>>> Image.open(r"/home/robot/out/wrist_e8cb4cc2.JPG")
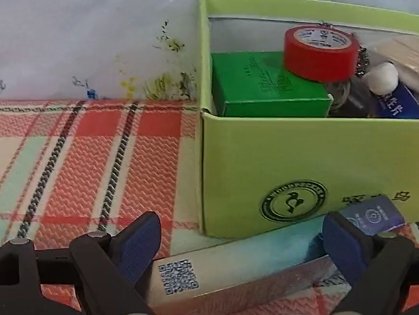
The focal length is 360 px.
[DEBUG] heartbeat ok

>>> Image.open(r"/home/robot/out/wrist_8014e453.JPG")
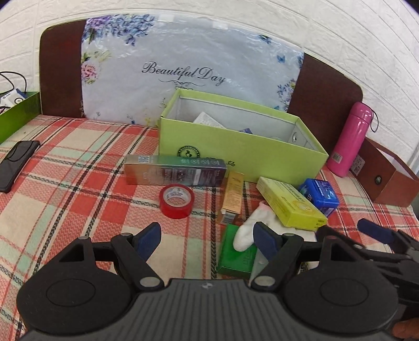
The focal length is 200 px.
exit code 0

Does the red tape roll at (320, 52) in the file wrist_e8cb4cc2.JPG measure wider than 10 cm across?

no

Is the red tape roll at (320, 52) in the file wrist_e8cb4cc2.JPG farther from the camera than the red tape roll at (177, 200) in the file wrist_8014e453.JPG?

no

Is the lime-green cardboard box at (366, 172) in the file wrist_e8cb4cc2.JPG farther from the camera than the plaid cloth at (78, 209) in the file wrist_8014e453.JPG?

no

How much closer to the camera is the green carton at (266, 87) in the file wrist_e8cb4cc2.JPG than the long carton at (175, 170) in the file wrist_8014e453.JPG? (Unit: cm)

7.1 cm

